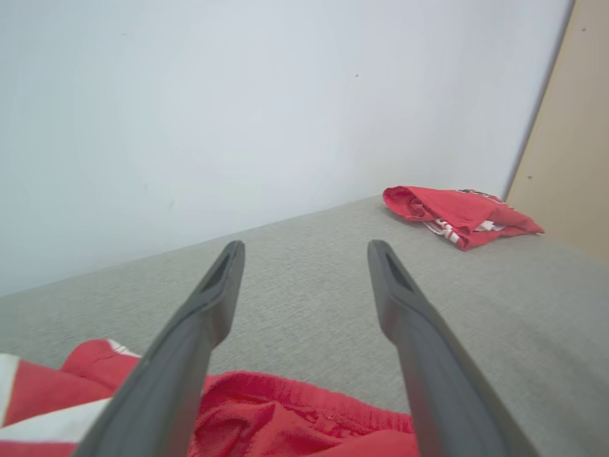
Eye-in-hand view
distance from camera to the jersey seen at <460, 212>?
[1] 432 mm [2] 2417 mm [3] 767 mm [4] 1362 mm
[1] 432 mm

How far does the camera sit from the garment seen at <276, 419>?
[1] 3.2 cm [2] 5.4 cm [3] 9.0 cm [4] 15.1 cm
[4] 15.1 cm

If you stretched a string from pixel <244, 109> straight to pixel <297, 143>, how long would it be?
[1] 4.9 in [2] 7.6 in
[1] 4.9 in

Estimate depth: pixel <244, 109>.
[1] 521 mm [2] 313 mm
[1] 521 mm

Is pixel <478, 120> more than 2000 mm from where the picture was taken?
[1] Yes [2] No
[2] No

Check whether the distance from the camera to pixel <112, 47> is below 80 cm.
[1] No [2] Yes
[2] Yes

